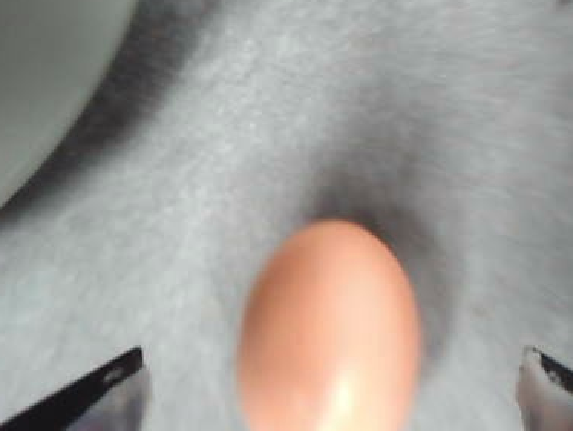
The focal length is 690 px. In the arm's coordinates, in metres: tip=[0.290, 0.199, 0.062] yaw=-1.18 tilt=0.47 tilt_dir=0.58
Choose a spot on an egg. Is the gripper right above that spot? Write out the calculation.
Egg: pixel (330, 352)
Going straight down, the gripper lands at: (342, 357)
Gap right in the picture ~ -0.003 m
Gap up in the picture ~ 0.001 m
Picture right, in the arm's axes = (cos(yaw), sin(yaw)) = (cos(-1.18), sin(-1.18)) = (0.381, -0.925)
Picture up, in the arm's axes = (-sin(yaw), cos(yaw)) = (0.925, 0.381)
Move = gap right * picture right + gap up * picture up = -0.003 * (0.381, -0.925) + 0.001 * (0.925, 0.381) = (0.000, 0.003) m
Goal = tip + move = (0.290, 0.199) + (0.000, 0.003) = (0.290, 0.202) m
Distance to move = sqrt(0.000**2 + 0.003**2) = 0.003 m
Lined up (within 0.02 m)? 0.003 < 0.02, so yes
